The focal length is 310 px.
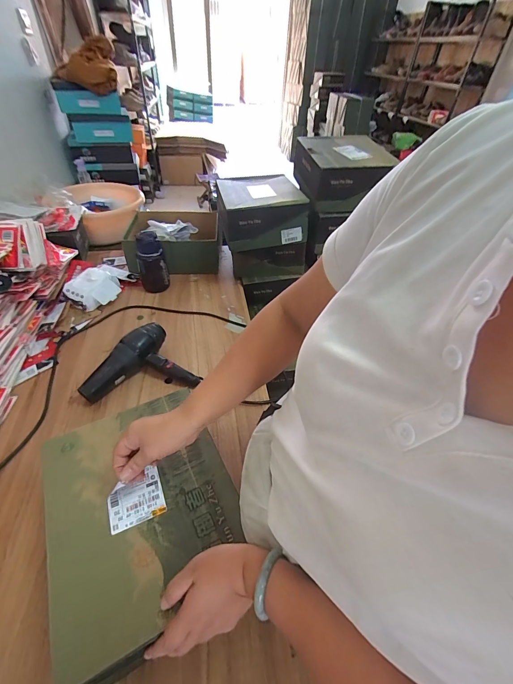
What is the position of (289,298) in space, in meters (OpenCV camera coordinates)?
(0.044, -0.057, 0.408)

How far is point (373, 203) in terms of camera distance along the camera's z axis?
0.263 m

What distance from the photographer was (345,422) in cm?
21.4

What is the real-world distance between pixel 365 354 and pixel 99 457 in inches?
18.50

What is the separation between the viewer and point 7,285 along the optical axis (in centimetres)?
69.5

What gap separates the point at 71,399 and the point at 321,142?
3.665ft

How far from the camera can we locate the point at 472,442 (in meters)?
0.149

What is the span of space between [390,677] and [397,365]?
0.229 metres

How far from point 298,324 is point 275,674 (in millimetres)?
467

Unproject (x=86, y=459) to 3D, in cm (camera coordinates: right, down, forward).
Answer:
(-27.2, 18.9, 49.5)

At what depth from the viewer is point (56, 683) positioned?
32.0cm

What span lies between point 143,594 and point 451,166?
1.715 feet

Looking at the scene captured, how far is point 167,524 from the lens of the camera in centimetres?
42.9

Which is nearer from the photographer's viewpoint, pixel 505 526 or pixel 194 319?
pixel 505 526

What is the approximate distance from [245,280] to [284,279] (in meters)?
0.138

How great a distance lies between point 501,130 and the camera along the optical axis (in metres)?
0.193

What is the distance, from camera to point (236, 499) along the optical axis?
0.453 m

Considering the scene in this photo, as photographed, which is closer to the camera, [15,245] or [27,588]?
[27,588]

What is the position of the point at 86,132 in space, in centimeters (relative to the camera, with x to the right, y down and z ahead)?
(-95.1, -117.4, 173.0)

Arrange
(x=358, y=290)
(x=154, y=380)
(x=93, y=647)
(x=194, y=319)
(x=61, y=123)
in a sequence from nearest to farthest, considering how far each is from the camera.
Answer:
(x=358, y=290), (x=93, y=647), (x=154, y=380), (x=194, y=319), (x=61, y=123)

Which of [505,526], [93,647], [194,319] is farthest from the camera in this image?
[194,319]

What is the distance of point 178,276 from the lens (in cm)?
110.8

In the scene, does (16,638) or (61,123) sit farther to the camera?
(61,123)
